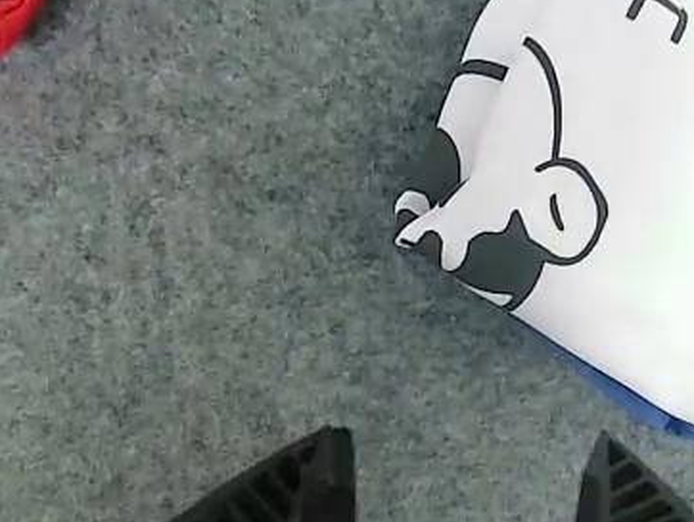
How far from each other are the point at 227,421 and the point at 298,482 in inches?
5.74

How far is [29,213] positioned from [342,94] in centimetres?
9.5

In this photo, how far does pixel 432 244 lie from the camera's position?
219 millimetres

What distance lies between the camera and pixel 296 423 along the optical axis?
264 mm

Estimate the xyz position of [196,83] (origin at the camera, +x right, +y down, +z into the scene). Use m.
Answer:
(-0.043, -0.051, 0.255)

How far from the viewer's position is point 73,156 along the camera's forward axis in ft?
0.82

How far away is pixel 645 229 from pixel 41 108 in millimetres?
169

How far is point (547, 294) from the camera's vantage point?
0.23 metres

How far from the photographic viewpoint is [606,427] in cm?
28.1

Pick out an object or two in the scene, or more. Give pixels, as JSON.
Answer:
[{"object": "blue shirt", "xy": [625, 400]}]

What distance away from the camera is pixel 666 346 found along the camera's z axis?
0.23 meters

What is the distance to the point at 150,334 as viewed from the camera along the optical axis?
0.26 metres

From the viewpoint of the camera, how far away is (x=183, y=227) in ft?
0.84

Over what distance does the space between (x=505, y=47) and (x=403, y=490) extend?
136mm

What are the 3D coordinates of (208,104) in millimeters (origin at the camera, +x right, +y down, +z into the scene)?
(-40, -45, 256)
